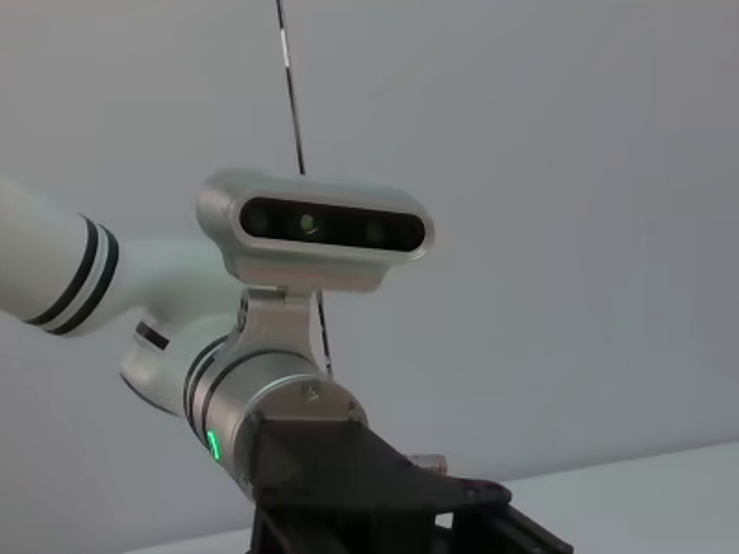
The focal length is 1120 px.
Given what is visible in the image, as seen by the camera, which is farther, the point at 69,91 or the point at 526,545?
the point at 69,91

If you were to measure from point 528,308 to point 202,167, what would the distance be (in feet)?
0.93

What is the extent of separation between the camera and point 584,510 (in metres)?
0.81

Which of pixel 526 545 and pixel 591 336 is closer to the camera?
pixel 526 545

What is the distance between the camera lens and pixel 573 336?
0.92m

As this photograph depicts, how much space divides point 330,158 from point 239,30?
116mm

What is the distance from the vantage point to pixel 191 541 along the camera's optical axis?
856 millimetres

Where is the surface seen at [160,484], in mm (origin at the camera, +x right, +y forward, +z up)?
(-161, 867, -160)

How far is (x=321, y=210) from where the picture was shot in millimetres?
431

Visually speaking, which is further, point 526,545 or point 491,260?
point 491,260

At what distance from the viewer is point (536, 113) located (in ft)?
2.93

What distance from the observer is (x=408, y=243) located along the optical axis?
0.45 meters

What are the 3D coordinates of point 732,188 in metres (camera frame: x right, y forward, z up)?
(0.299, 0.921, 0.073)

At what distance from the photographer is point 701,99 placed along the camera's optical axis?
91.0cm

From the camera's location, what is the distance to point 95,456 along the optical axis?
0.86 metres

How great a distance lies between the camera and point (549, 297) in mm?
909

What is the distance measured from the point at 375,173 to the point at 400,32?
110 mm

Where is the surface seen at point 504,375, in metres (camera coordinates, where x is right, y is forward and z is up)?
(0.110, 0.909, -0.080)

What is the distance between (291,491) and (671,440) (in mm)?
629

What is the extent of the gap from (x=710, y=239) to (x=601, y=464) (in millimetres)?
207

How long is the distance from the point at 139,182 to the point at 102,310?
0.33 meters
